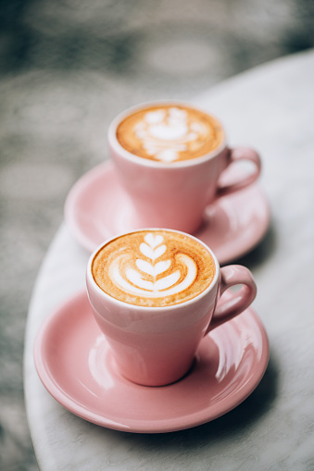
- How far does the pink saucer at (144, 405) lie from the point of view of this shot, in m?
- 0.543m
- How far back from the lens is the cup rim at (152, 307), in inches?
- 20.1in
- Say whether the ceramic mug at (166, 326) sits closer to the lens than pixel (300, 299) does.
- yes
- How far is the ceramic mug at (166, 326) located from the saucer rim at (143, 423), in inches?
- 2.4in
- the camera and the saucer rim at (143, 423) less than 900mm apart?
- yes
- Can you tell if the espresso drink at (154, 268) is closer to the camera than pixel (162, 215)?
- yes
